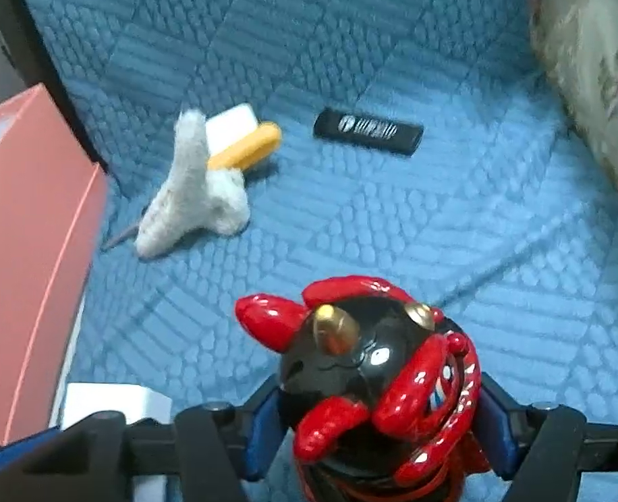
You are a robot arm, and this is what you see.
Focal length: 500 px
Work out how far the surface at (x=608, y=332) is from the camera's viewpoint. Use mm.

205 millimetres

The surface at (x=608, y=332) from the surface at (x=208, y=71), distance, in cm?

31.4 centimetres

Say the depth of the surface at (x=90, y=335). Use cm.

30.8 centimetres

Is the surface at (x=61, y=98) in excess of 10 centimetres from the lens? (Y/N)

Y

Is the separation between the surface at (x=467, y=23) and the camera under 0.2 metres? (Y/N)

N

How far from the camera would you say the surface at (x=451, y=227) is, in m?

0.275 metres

